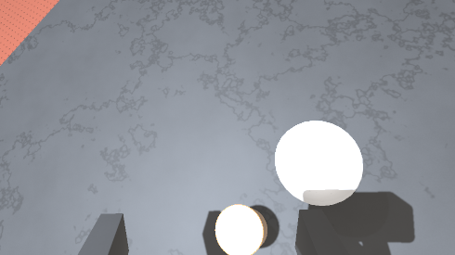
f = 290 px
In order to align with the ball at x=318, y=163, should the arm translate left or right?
Right.

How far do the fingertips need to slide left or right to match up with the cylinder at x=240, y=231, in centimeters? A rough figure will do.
Right: 2 centimeters.

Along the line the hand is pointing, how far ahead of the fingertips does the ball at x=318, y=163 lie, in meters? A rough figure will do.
0.05 meters.

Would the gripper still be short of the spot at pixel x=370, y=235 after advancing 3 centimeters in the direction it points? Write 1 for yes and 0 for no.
1

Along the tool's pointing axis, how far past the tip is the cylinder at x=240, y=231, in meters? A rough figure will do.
0.04 meters.

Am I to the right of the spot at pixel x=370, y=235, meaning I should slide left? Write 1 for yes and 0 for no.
0

